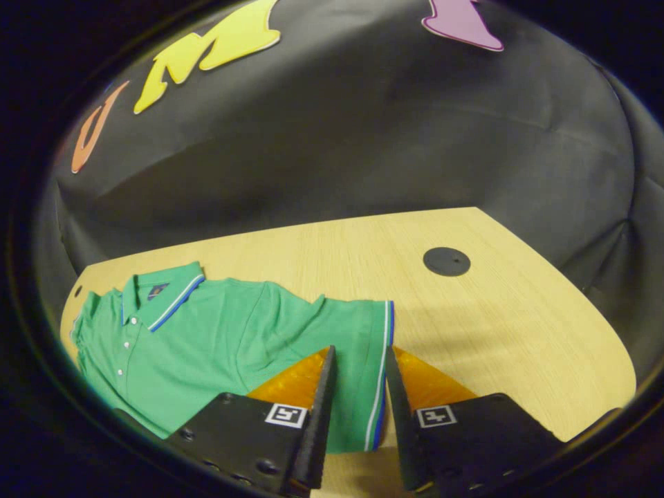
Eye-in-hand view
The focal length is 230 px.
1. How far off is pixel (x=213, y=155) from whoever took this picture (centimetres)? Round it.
28
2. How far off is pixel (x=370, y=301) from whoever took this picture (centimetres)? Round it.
18
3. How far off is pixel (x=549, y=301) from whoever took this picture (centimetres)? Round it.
13
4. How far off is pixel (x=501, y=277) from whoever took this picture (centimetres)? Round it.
18
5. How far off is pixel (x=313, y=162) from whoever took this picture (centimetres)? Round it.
30
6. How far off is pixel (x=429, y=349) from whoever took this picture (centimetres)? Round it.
13
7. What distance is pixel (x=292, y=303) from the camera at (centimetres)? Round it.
20
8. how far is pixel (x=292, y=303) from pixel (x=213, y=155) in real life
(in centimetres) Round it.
28
